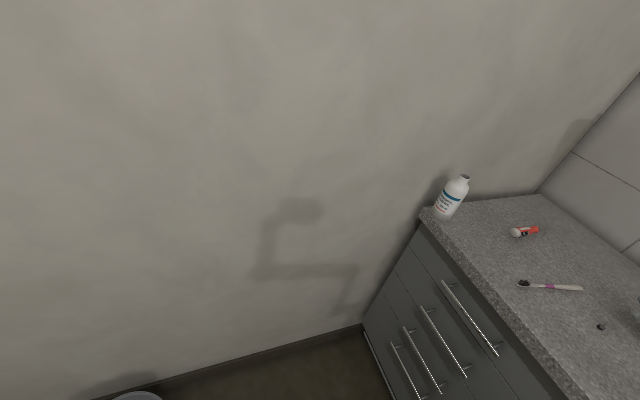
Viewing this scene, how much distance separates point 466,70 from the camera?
572 millimetres

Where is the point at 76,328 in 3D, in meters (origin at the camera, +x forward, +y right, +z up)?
(0.690, -0.601, -0.317)

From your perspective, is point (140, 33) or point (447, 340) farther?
point (447, 340)

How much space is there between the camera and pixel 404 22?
1.522ft

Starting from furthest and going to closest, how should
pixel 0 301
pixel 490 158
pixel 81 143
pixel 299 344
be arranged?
pixel 299 344 → pixel 490 158 → pixel 0 301 → pixel 81 143

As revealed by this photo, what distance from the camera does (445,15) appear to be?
480mm

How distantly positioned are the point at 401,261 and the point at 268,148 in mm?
666

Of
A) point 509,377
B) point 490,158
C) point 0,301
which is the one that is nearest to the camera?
point 0,301

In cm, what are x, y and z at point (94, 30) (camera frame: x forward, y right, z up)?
(34.2, -27.6, 20.8)

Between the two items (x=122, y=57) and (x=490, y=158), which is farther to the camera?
(x=490, y=158)

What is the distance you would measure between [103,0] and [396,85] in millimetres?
454

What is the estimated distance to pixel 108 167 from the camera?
1.500 ft

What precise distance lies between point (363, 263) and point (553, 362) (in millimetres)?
533

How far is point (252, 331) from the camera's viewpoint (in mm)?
1024

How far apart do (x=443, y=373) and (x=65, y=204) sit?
40.09 inches

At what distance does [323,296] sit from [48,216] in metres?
0.80

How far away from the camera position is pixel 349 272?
0.98 meters

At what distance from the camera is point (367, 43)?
0.47 m

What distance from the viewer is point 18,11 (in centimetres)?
31.1

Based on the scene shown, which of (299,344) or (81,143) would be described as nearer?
(81,143)

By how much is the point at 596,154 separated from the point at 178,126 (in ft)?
3.85

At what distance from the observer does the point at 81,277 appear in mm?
589

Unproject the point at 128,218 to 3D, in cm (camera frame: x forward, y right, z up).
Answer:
(53.3, -36.5, -3.5)
